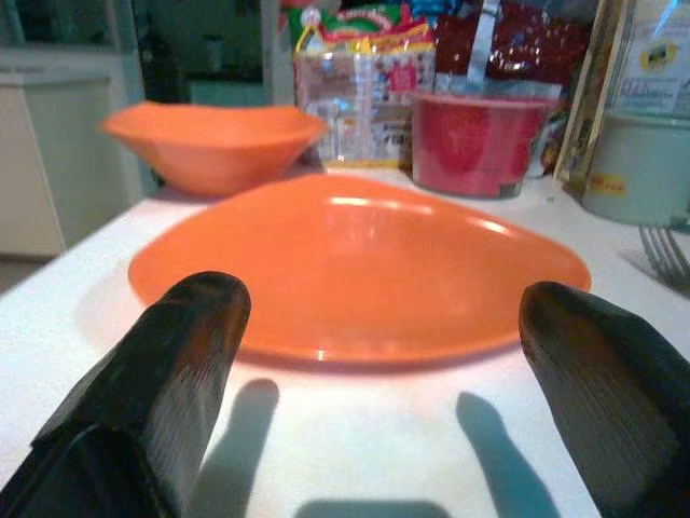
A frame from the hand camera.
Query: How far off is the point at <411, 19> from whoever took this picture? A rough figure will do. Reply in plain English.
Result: The camera is 48 centimeters from the point at <411, 19>.
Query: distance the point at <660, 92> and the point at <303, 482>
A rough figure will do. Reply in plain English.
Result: They're about 43 centimeters apart.
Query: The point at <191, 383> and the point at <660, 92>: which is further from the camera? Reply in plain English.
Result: The point at <660, 92> is the more distant one.
